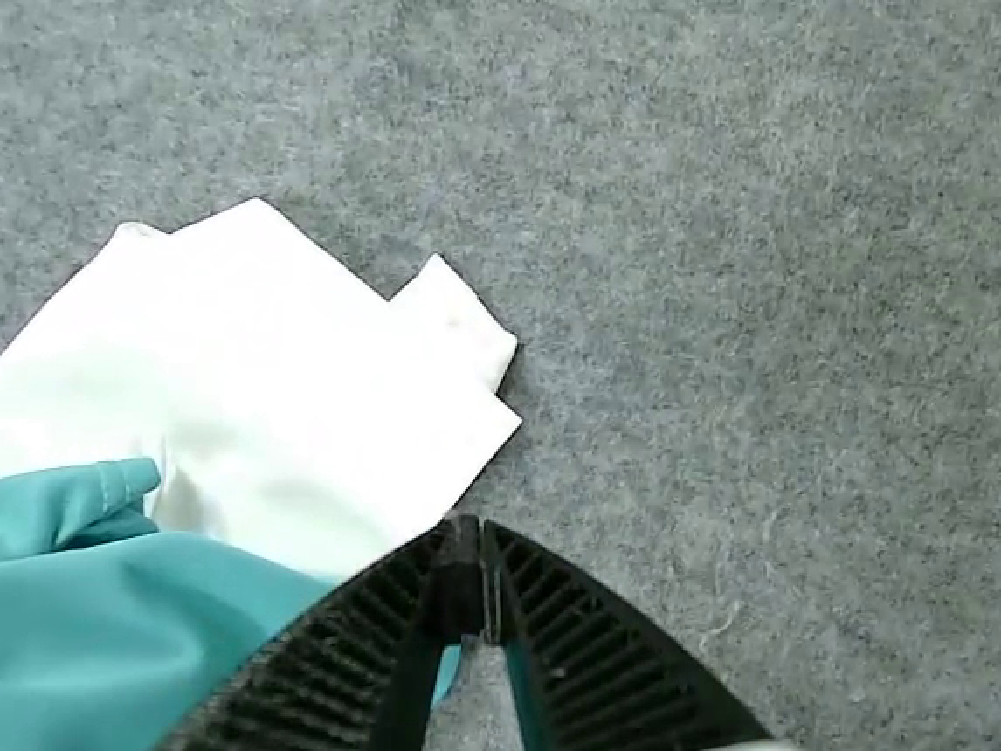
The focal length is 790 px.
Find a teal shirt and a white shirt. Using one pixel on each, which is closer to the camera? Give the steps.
Teal shirt: pixel (77, 638), depth: about 17.2 cm
White shirt: pixel (271, 402), depth: about 23.3 cm
Comparison: 17.2 < 23.3
Answer: teal shirt
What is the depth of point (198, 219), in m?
0.25
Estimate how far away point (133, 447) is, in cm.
23.1
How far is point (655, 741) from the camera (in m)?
0.08
